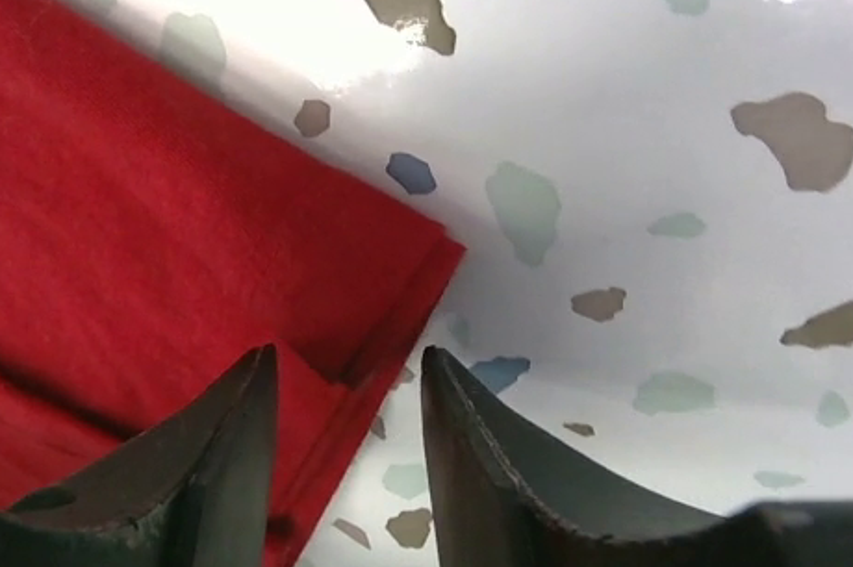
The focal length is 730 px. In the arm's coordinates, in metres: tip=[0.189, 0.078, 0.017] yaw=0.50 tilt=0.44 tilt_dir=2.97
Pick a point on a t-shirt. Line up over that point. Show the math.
T-shirt: pixel (25, 191)
Spot straight below the gripper: (357, 346)
Error right in the image ≈ -0.078 m
Error up in the image ≈ 0.024 m
Image right, in the arm's axes = (cos(yaw), sin(yaw)) = (cos(0.50), sin(0.50)) = (0.878, 0.479)
Image up, in the arm's axes = (-sin(yaw), cos(yaw)) = (-0.479, 0.878)
Move = error right * image right + error up * image up = -0.078 * (0.878, 0.479) + 0.024 * (-0.479, 0.878) = (-0.080, -0.016) m
Goal = tip + move = (0.189, 0.078) + (-0.080, -0.016) = (0.109, 0.062) m
Length of the move = sqrt((-0.080)^2 + (-0.016)^2) = 0.082 m
Already lined up (within 0.02 m)? 0.082 >= 0.02, so no
